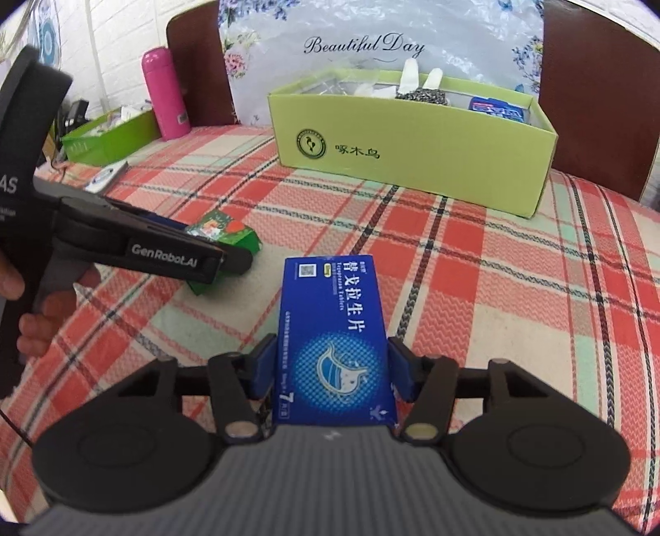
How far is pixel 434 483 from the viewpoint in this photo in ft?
0.135

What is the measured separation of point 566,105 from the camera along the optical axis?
26.2 cm

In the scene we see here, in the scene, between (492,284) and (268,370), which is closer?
(268,370)

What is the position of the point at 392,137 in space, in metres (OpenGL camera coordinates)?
(0.055, 0.115, -0.255)

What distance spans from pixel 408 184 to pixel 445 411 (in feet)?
0.820

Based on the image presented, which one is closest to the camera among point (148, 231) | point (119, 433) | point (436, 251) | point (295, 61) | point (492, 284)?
point (119, 433)

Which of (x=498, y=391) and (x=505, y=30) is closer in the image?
(x=498, y=391)

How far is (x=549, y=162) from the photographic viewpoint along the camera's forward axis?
0.643ft

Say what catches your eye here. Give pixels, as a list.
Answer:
- green carton (224, 233)

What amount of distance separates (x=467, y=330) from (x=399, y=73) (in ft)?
1.097

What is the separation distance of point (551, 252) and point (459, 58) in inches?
10.33

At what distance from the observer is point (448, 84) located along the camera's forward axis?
316 millimetres

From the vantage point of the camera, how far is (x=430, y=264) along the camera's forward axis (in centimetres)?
21.3

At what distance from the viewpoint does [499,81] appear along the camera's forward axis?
0.951ft

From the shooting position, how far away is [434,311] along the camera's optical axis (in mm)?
184

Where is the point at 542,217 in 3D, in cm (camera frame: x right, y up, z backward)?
(20.5, 4.8, -24.3)

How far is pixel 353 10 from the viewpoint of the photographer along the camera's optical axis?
300 millimetres

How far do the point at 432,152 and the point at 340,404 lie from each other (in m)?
0.221
